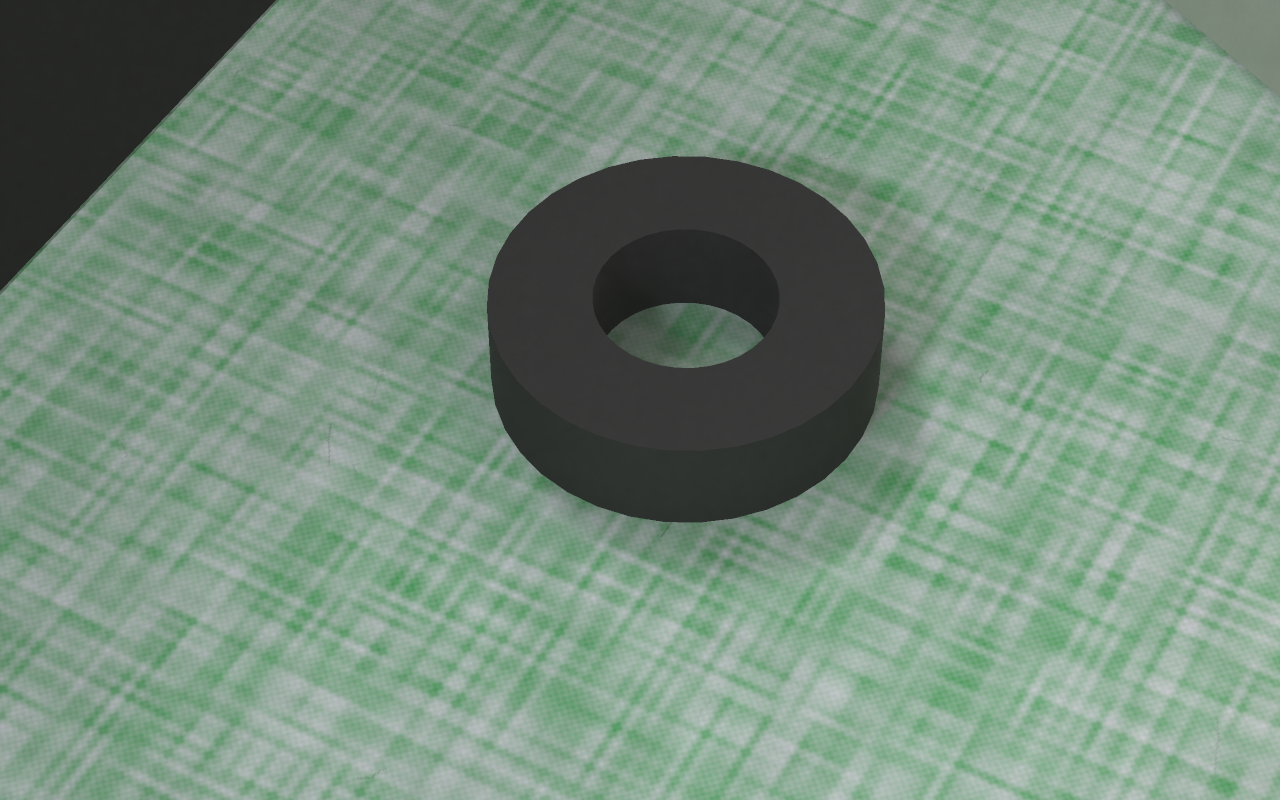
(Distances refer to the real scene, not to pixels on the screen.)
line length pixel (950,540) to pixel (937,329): 4.7 cm
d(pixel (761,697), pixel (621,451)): 4.7 cm
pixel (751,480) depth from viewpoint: 50.3 cm
